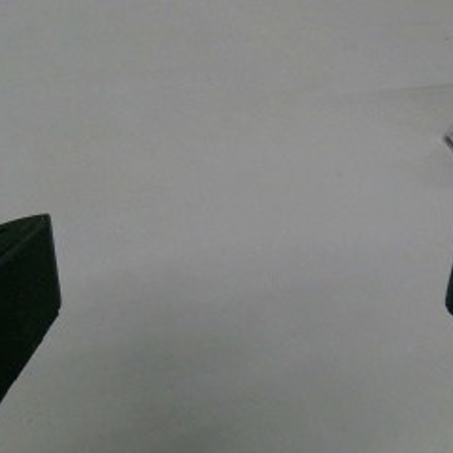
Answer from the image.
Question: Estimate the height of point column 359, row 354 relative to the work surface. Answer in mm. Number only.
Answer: 0

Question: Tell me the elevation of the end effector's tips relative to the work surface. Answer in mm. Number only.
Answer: 62

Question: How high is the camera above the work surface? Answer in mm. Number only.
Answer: 154

